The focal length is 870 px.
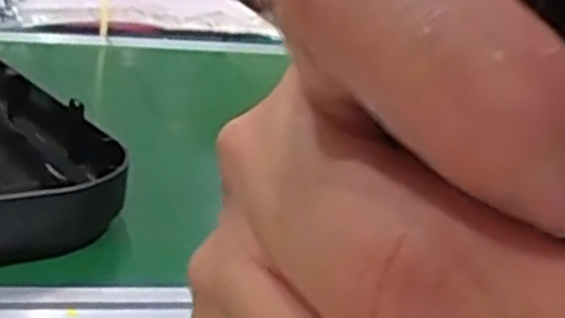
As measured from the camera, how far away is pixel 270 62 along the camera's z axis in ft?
3.944

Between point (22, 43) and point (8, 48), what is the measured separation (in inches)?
0.69

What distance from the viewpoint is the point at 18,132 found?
66.6 centimetres

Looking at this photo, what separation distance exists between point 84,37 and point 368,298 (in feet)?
3.281

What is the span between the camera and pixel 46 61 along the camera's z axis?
102.9 centimetres

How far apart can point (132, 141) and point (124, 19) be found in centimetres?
16.1

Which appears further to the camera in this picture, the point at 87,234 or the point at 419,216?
the point at 87,234

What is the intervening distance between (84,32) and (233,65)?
214mm

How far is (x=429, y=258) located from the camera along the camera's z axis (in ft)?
0.312

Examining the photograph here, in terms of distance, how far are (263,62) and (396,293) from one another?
1.115 metres

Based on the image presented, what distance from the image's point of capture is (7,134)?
67.2 centimetres

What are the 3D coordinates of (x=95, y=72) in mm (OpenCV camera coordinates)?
(-228, -107, 1055)

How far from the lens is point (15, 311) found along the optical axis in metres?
0.420

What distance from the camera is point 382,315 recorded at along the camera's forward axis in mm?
95

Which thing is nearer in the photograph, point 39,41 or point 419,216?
point 419,216

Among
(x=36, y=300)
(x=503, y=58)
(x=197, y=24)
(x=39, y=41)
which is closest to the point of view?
(x=503, y=58)

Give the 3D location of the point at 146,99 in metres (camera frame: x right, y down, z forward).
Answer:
(-0.176, -0.077, 1.124)

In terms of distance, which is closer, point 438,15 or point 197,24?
point 438,15

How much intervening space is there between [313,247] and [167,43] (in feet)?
3.260

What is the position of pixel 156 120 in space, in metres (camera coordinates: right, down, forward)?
(-0.167, -0.051, 1.151)

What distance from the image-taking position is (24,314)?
0.421 metres

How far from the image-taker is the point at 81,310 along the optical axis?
1.417 ft

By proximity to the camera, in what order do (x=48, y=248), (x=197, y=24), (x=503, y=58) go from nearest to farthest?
(x=503, y=58) → (x=48, y=248) → (x=197, y=24)
